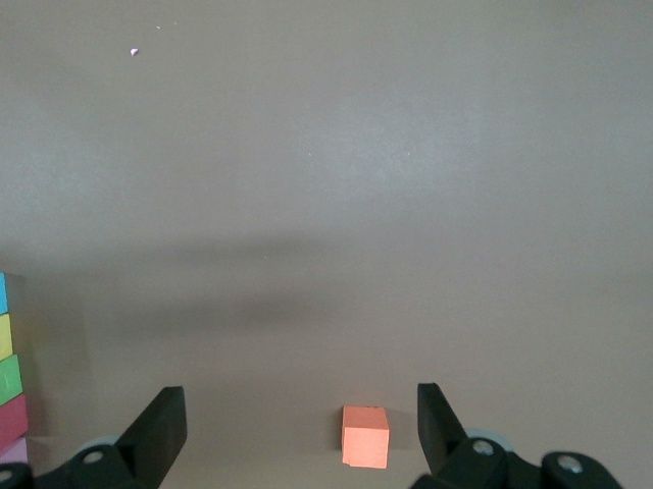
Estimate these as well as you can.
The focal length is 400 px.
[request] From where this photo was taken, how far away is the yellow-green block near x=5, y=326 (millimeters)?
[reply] 563 mm
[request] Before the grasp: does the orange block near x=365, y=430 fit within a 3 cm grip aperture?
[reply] no
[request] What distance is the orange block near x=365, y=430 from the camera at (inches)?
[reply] 21.3 in
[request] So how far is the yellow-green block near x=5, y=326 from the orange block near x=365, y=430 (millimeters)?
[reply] 535 mm
